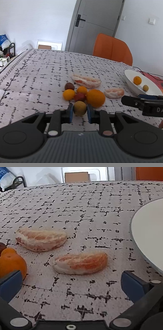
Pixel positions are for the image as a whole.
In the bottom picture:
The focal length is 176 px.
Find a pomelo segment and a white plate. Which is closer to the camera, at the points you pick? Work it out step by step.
Pomelo segment: pixel (80, 260), depth ~ 19.7 cm
White plate: pixel (160, 225), depth ~ 23.2 cm
Depths: 19.7 < 23.2
Closer: pomelo segment
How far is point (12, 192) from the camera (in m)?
0.537
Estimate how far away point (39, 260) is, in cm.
23.7
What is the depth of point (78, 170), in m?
1.644
